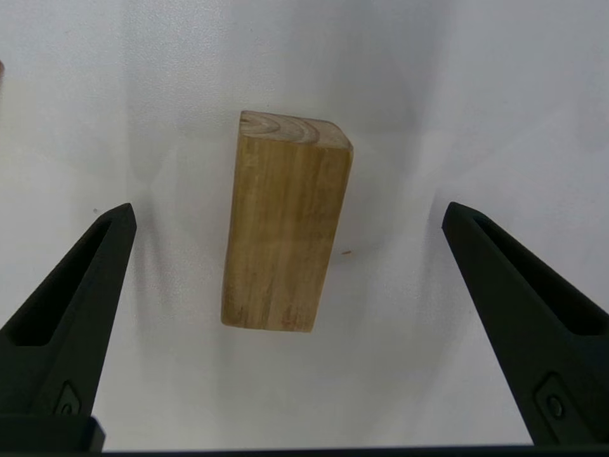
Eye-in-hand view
Can you estimate how wide the arched building block actually is? In cm, please. Digits only.
2.9
Could you tell me how long the arched building block is in the real world? In cm, please. Digits only.
6.5
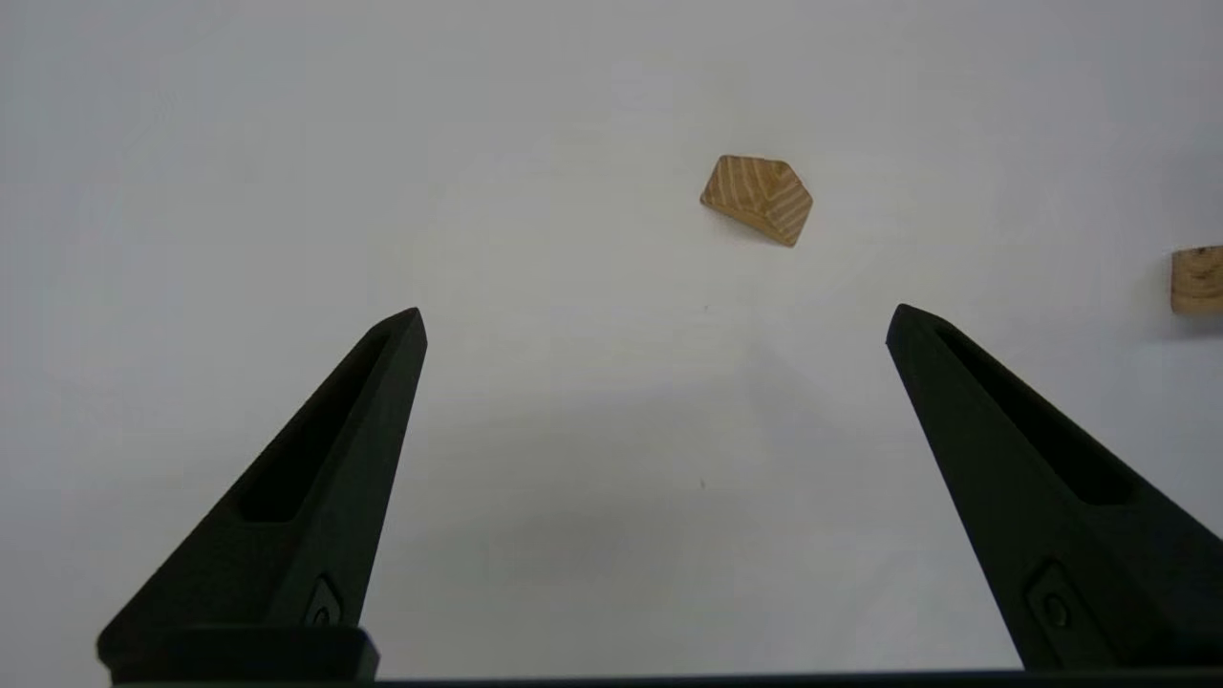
Can you estimate how wide the triangular building block actually is? In cm, please. Digits only.
3.1
Could you tell me how long the triangular building block is in the real world? In cm, please. Digits only.
4.8
